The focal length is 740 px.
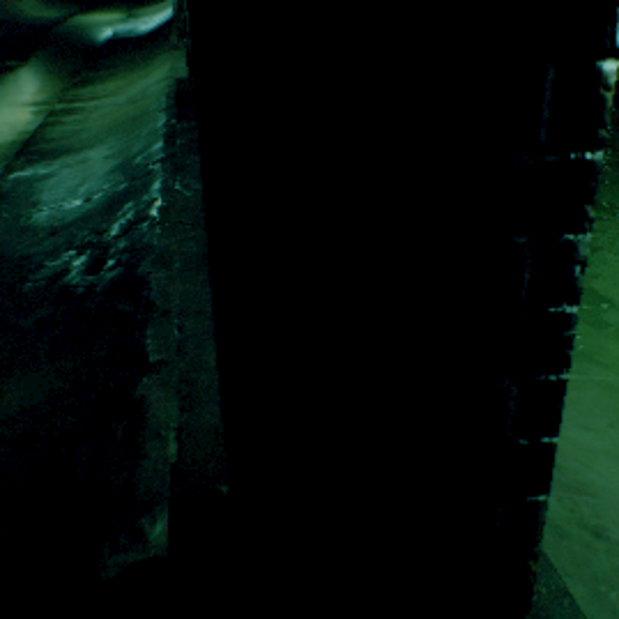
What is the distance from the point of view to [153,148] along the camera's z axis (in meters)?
4.93

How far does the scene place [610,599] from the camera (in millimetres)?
1582

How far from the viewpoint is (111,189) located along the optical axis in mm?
4564

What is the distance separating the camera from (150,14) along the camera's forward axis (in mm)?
19122

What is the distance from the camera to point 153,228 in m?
3.41

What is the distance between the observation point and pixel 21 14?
18.4m

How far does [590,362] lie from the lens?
2.90 metres

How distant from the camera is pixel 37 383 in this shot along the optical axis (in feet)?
8.57
